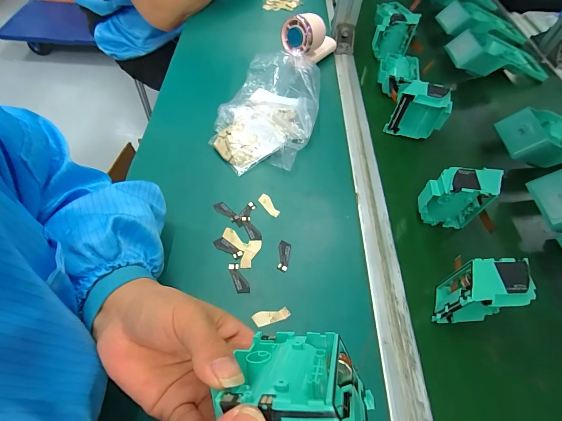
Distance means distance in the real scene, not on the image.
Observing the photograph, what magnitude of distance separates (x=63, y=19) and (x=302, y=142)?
192.1cm

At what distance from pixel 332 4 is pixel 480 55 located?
1.132ft

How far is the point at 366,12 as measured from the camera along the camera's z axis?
0.818 metres

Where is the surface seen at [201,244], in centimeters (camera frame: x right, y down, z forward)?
(-9.1, 3.9, 34.7)

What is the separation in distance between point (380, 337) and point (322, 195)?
0.595 ft

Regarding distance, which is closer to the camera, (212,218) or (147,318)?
(147,318)

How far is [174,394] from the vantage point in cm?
18.4

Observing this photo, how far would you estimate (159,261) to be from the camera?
0.864 feet

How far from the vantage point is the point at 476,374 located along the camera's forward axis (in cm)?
30.1

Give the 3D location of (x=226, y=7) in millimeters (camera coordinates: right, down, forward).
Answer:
(-121, -450, 674)

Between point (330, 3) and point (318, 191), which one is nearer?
point (318, 191)

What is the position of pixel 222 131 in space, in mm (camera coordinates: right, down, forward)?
(-83, -112, 433)

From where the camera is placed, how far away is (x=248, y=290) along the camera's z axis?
1.054 ft

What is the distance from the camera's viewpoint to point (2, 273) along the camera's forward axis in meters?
0.156

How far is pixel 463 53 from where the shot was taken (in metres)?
0.571

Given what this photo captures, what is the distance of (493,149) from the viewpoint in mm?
486

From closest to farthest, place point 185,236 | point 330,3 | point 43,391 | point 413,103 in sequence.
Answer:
point 43,391 < point 185,236 < point 413,103 < point 330,3

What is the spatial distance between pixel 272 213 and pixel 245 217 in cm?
3.3

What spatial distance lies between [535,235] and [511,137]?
0.151m

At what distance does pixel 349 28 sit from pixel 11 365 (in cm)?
66.3

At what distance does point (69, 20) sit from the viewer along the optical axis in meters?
1.615

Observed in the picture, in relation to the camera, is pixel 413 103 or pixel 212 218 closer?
pixel 212 218

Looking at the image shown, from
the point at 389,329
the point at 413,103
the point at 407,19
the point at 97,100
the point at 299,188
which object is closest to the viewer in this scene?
the point at 389,329
